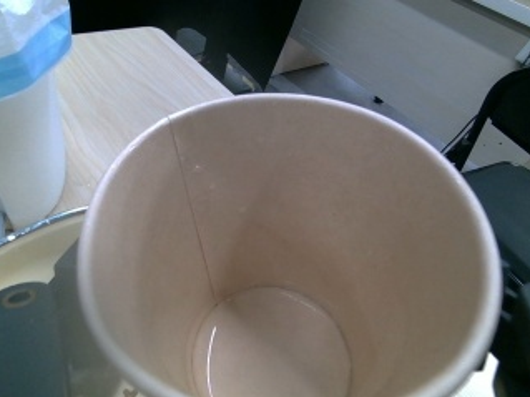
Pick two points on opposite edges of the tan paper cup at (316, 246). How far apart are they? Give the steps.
Physical size ≈ 8.0 cm
Edges: (80, 246), (494, 246)
Apparent size = 494 − 80 = 414 px
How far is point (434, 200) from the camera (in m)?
0.083
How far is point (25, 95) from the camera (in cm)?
23.8
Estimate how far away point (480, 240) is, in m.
0.070
